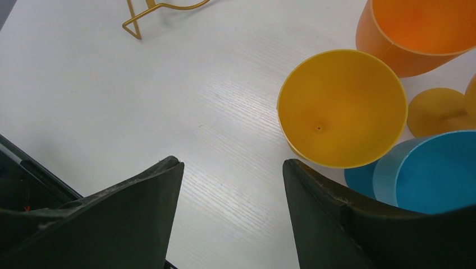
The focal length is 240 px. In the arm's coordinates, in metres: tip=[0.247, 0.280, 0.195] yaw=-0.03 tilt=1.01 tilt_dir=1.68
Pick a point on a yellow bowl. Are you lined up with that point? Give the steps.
Yellow bowl: pixel (342, 110)
Going straight down, the gripper lands at: (264, 162)
Offset right in the picture ≈ 0.081 m
Offset up in the picture ≈ 0.045 m
Picture right, in the arm's axes = (cos(yaw), sin(yaw)) = (cos(-0.03), sin(-0.03)) = (1.000, -0.030)
Picture up, in the arm's axes = (-sin(yaw), cos(yaw)) = (0.030, 1.000)
Move = offset right * picture right + offset up * picture up = 0.081 * (1.000, -0.030) + 0.045 * (0.030, 1.000) = (0.082, 0.043) m
New position = tip + move = (0.247, 0.280) + (0.082, 0.043) = (0.329, 0.323) m
Distance to move = sqrt(0.082^2 + 0.043^2) = 0.093 m
Lined up (within 0.02 m)? 0.093 >= 0.02, so no
